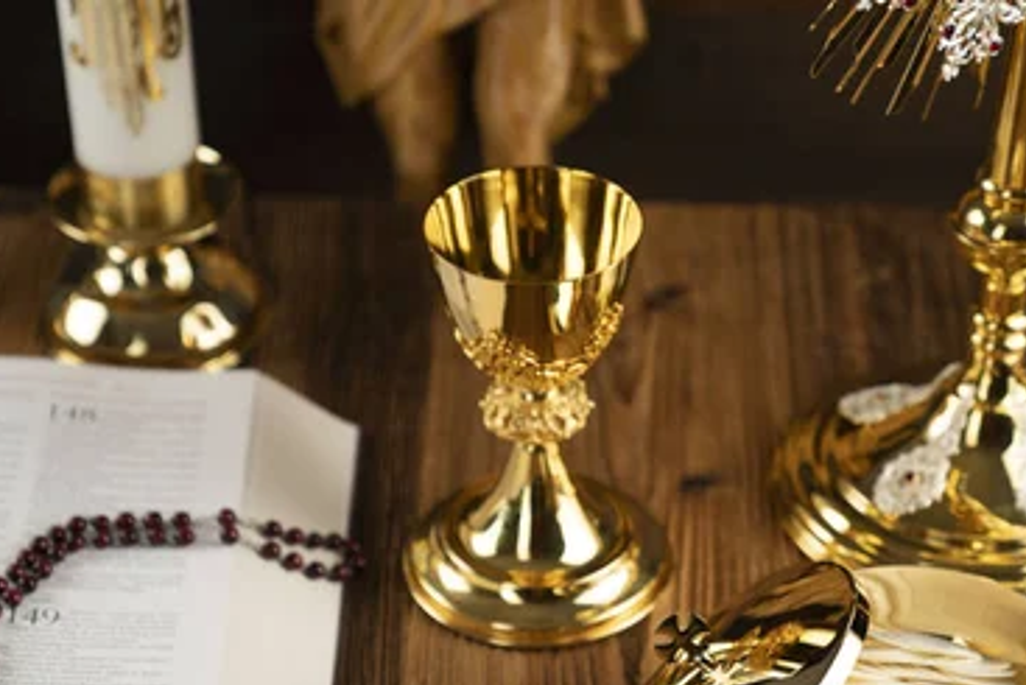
depth to point 605,401 (meters) ... 1.56
camera depth of the chalice cup (meters) ... 1.39
the chalice cup seen at 535,404 distance from the monstrance base seen at 985,504 (meters) ... 0.21
range to the monstrance base seen at 985,504 (meters) ... 1.44
